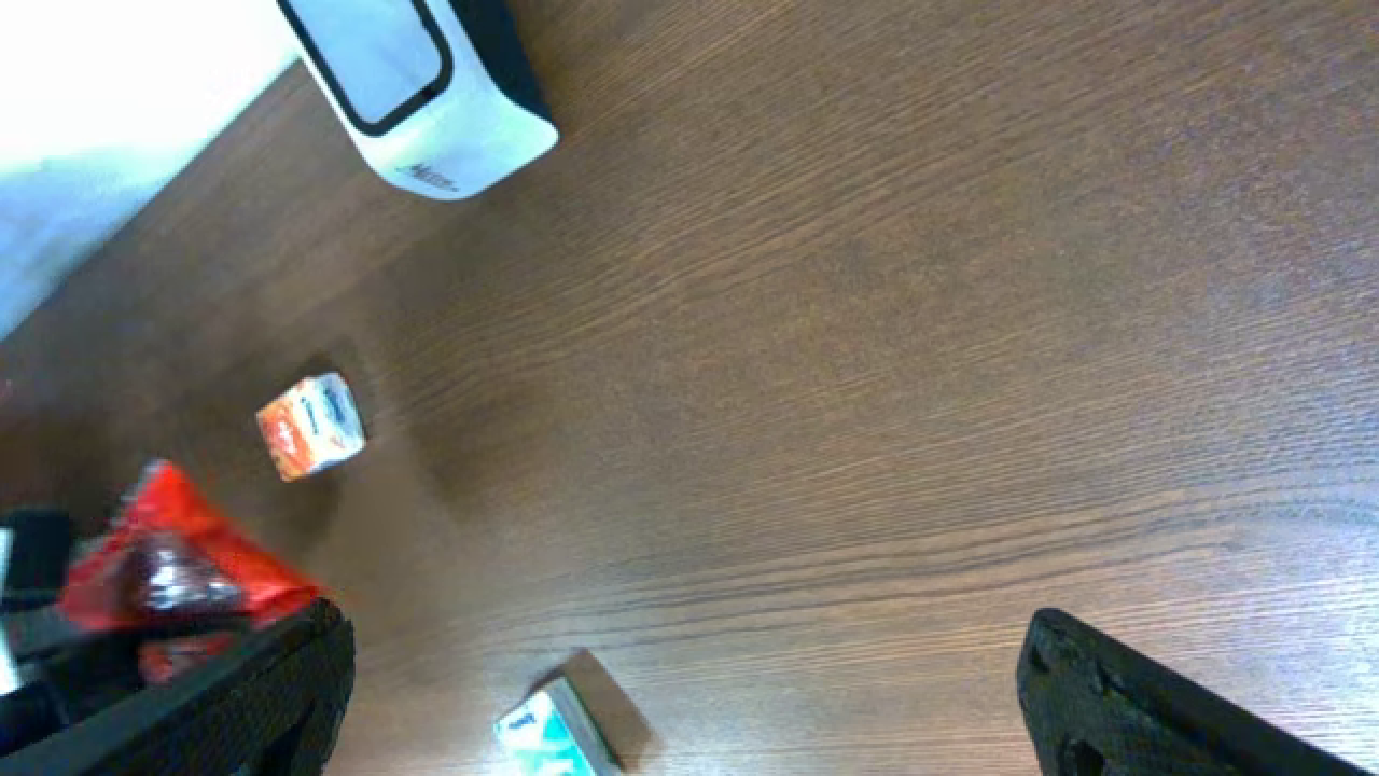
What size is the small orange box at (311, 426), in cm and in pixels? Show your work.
Physical size ≈ 6.0 cm
Endpoints: (295, 385), (329, 469)
Size in pixels = √((329 − 295)² + (469 − 385)²) = 91 px
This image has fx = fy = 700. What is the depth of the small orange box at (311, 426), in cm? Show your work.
Depth = focal length × physical size / size in pixels = 700 × 6.0 / 91 = 46.2 cm
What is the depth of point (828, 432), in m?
0.331
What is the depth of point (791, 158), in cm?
31.9
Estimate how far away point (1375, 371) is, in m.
0.240
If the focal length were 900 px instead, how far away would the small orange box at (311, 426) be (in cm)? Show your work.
Depth = focal length × physical size / size in pixels = 900 × 6.0 / 91 = 59.3 cm
